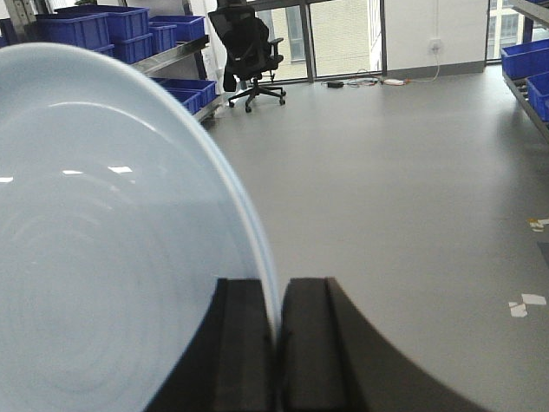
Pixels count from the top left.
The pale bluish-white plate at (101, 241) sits 6.0 in from the camera.
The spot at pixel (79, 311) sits 6.2 in from the camera.
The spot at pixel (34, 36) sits 81.0 in from the camera.
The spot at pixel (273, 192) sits 97.0 in from the camera.
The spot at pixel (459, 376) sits 47.9 in from the camera.
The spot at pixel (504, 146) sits 98.2 in from the camera.
